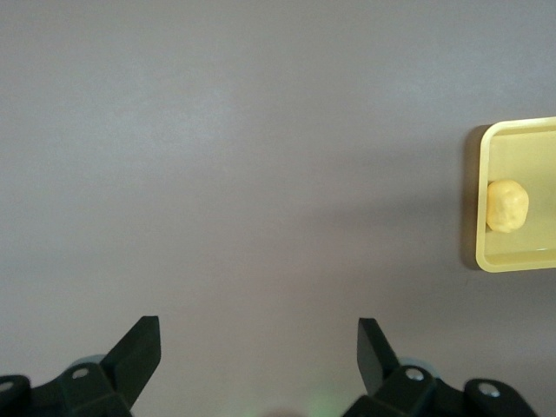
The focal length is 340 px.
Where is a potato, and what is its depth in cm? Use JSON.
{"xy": [507, 205], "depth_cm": 55.2}
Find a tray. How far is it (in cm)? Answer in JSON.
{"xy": [521, 256], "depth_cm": 59.7}
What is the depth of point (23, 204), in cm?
58.4
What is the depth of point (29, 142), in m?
0.56
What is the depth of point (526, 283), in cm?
60.8
